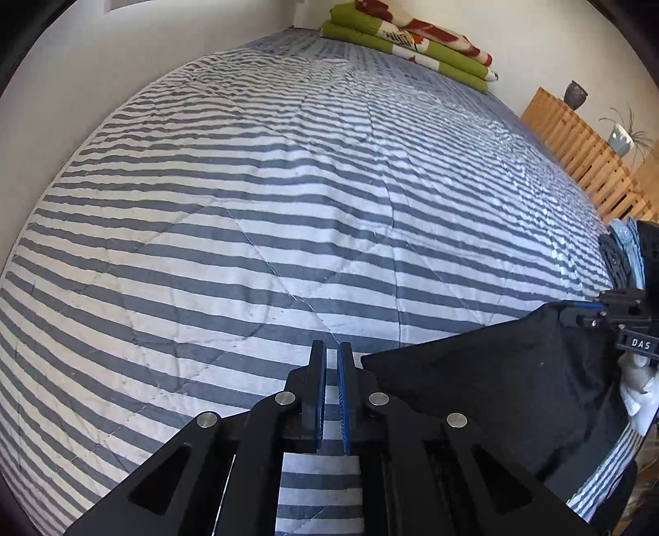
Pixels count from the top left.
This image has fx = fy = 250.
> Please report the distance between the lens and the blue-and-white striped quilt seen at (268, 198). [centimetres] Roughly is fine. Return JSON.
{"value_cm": 20}
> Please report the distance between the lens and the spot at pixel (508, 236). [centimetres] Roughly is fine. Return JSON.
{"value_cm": 24}
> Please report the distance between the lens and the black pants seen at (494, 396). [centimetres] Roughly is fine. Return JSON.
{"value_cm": 15}
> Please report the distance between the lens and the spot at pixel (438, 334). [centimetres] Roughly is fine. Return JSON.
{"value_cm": 17}
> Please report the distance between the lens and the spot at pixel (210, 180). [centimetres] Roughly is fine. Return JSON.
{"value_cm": 20}
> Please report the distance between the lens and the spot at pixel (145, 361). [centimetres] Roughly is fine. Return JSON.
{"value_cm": 12}
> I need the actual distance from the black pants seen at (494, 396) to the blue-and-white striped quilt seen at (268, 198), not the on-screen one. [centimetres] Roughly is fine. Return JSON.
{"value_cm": 25}
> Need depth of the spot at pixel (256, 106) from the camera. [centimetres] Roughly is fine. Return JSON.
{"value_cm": 29}
